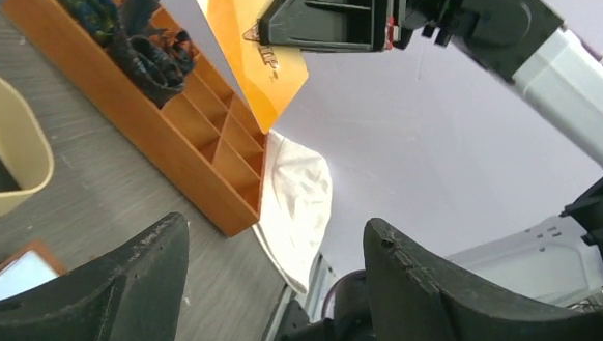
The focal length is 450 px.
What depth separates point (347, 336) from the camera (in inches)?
17.98

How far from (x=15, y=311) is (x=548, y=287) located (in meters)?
0.446

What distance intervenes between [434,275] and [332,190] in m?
0.688

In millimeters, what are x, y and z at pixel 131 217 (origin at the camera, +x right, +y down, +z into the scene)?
(-163, 45, 420)

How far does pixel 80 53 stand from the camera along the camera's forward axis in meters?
0.433

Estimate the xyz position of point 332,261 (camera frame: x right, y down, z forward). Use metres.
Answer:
(0.055, 0.168, 0.827)

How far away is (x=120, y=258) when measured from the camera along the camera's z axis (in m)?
0.101

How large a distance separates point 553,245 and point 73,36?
19.58 inches

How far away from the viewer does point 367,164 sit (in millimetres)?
772

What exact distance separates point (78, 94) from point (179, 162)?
0.411 feet

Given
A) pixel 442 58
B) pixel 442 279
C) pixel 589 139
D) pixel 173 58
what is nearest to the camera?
pixel 442 279

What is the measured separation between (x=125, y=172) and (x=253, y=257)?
0.217 metres

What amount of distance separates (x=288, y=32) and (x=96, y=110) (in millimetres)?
316

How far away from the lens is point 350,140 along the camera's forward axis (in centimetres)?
76.5

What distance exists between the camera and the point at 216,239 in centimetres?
53.3

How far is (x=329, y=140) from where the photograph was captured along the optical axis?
2.527ft

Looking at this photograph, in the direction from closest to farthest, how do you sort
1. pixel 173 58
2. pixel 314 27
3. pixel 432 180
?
pixel 314 27
pixel 173 58
pixel 432 180

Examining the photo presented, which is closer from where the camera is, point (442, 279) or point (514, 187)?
point (442, 279)

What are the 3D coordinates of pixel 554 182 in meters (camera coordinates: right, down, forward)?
(0.405, 0.020, 0.730)

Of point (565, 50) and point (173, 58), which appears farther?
point (173, 58)

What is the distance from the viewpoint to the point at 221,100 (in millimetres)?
706

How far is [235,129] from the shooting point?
653 millimetres
